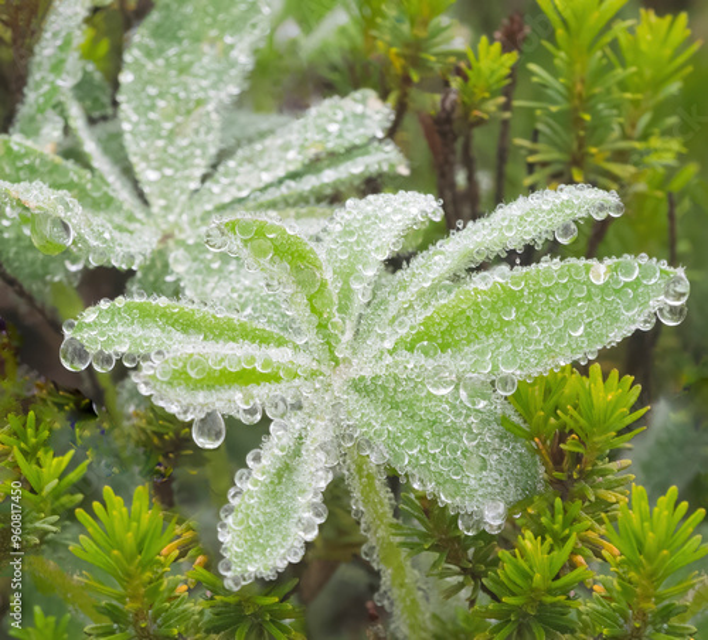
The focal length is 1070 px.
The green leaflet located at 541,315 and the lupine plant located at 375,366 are 1.4 cm apart.
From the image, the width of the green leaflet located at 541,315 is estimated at 0.8 cm.
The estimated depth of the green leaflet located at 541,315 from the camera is 8.6 cm.
